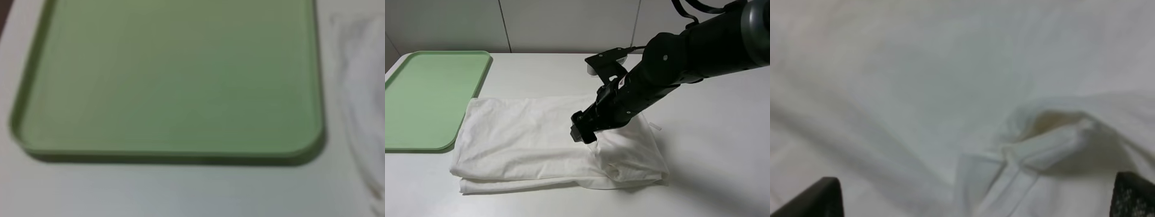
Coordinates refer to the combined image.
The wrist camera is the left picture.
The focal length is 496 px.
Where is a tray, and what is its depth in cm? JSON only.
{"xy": [173, 60], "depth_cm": 43.8}
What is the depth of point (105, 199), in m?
0.374
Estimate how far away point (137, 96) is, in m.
0.420
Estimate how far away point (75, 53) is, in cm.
44.6
